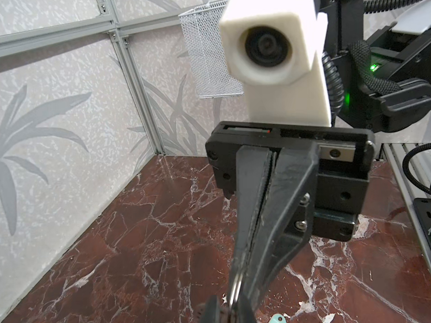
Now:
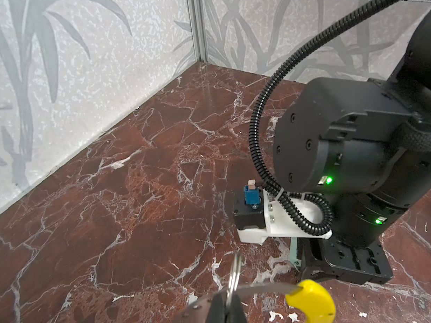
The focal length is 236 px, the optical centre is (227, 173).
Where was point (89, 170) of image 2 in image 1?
[53, 295]
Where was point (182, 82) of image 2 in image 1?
[141, 179]
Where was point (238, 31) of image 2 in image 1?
[186, 124]
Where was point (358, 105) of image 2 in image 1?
moved
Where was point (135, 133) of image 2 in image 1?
[98, 242]
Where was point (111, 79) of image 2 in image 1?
[71, 195]
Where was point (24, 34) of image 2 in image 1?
out of view
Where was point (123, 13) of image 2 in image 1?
[78, 136]
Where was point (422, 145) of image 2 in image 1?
moved
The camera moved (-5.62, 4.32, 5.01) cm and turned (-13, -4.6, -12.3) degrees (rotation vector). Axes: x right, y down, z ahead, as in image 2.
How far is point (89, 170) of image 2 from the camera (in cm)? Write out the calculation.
In image 1: (53, 295)
Lens distortion: small, but non-square pixels can throw off triangulation
Depth by eye ≈ 45.9 cm
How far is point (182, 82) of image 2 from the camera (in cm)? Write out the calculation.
In image 1: (141, 179)
Lens distortion: small, but non-square pixels can throw off triangulation
Depth by eye ≈ 66.8 cm
